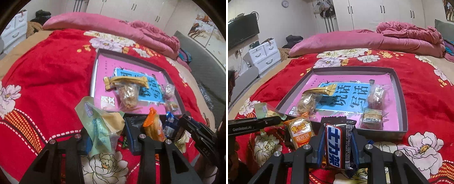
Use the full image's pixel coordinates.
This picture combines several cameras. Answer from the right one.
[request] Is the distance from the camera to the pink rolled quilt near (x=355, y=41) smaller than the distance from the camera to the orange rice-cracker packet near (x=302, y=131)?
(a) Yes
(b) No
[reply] b
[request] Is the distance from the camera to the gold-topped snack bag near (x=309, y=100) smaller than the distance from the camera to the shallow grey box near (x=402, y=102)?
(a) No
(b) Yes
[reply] a
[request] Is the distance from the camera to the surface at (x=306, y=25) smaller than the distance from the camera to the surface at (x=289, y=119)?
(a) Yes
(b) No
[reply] b
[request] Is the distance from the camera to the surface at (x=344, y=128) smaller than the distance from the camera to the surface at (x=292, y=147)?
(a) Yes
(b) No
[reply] a
